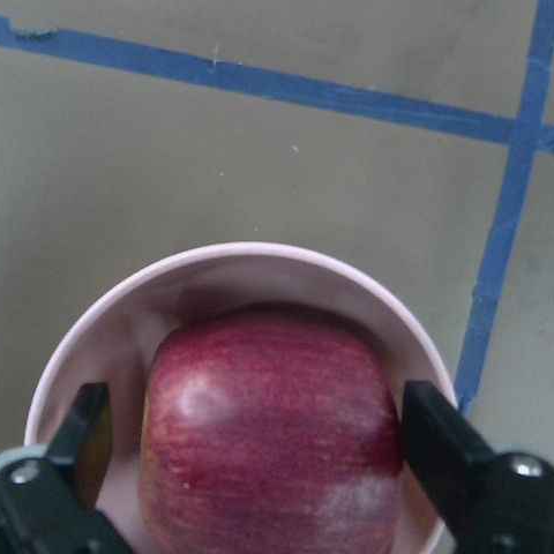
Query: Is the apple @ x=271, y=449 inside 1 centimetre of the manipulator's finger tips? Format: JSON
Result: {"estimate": false}
